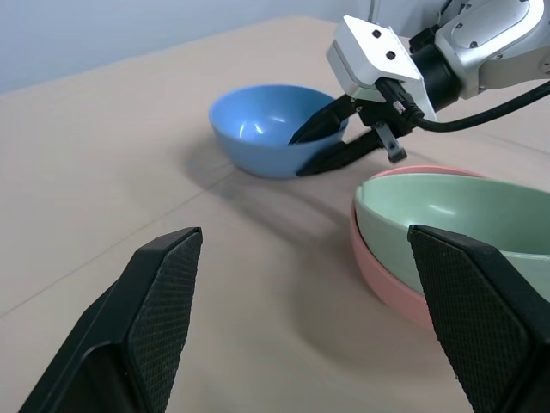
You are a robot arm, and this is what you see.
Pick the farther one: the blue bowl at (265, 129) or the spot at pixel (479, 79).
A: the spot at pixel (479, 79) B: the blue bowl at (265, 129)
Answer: B
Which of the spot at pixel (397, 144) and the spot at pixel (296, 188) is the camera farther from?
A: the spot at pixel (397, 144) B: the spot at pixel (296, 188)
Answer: B
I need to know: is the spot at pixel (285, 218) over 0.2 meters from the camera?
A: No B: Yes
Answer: B
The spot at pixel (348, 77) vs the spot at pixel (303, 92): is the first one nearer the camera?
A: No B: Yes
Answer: B
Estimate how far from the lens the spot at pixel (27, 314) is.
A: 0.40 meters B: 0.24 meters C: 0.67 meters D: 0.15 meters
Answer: B
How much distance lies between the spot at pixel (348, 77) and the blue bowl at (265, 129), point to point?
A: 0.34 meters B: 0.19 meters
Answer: B
